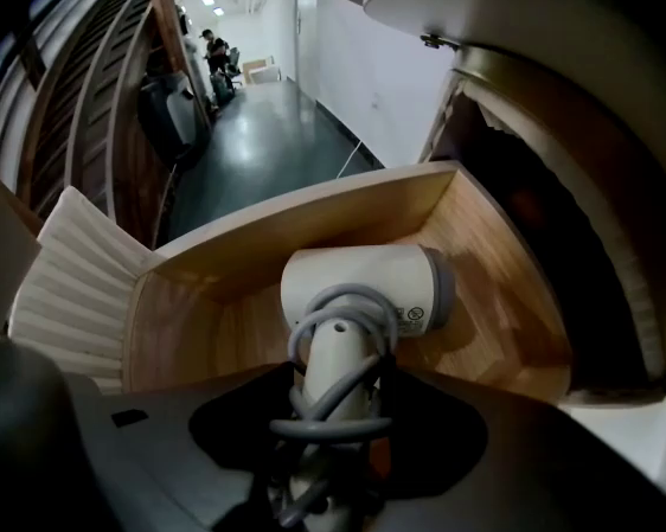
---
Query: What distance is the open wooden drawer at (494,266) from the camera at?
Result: Maybe 0.129 m.
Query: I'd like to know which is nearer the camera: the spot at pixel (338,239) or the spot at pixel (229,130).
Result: The spot at pixel (338,239) is closest.
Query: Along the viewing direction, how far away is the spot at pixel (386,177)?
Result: Maybe 0.123 m.
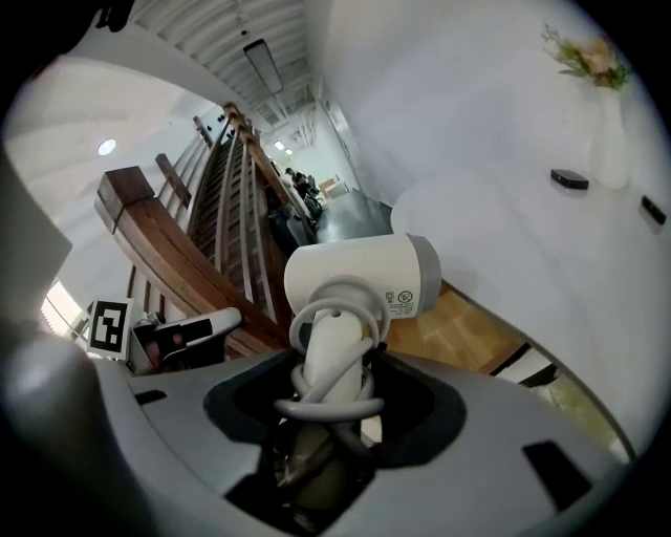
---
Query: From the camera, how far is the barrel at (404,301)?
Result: 0.101 m.
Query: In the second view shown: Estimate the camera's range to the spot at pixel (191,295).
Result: 0.408 m, roughly.
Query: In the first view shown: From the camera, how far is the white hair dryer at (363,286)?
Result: Its depth is about 0.098 m.
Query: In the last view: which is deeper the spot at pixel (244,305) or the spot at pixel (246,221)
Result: The spot at pixel (246,221).
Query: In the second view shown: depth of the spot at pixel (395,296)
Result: Its depth is about 0.100 m.
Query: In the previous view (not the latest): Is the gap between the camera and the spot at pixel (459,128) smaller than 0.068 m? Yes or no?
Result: no
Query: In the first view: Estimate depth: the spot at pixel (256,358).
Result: About 0.168 m.
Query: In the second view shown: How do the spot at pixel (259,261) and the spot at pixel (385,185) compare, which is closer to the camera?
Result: The spot at pixel (259,261).
